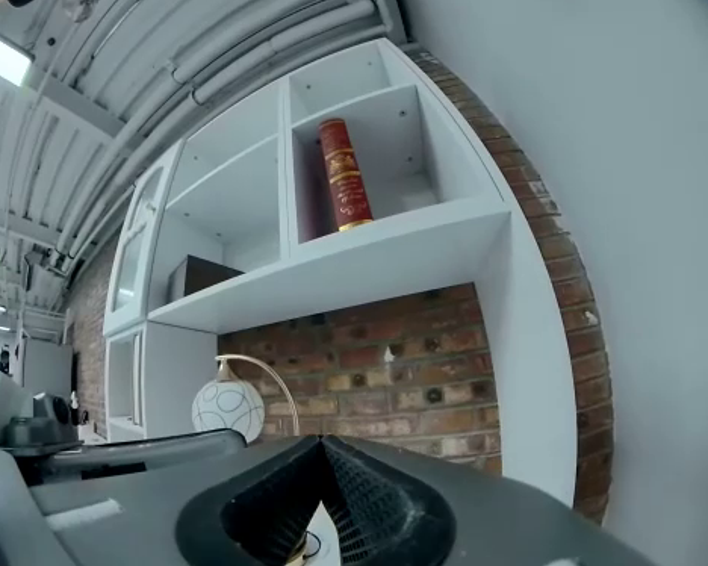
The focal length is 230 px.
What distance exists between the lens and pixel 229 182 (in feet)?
1.67

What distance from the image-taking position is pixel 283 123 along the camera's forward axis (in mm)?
446

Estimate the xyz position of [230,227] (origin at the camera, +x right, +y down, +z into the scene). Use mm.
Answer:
(-382, -185, 663)

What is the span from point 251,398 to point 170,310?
0.820 ft

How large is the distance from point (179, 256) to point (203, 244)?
108 millimetres

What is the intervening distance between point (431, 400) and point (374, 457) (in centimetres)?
46.5

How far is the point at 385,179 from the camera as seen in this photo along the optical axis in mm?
602

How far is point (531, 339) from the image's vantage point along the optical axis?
24.8cm

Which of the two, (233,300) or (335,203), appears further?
(233,300)

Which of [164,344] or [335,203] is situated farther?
[164,344]

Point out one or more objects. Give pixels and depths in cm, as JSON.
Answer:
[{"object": "shelf", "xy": [368, 264], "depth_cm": 34.5}, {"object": "dark box", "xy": [197, 277], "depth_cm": 40.8}, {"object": "book", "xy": [341, 174], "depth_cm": 35.5}]

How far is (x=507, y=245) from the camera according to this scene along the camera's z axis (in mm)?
283

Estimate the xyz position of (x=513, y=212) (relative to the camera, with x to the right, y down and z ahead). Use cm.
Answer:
(19.0, -8.7, 25.2)

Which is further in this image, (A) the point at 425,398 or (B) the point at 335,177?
(A) the point at 425,398

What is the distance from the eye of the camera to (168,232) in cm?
51.4

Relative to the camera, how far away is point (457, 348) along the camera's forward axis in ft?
1.60

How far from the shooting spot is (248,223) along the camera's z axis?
2.185 feet

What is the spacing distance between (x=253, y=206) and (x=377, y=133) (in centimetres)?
37.5
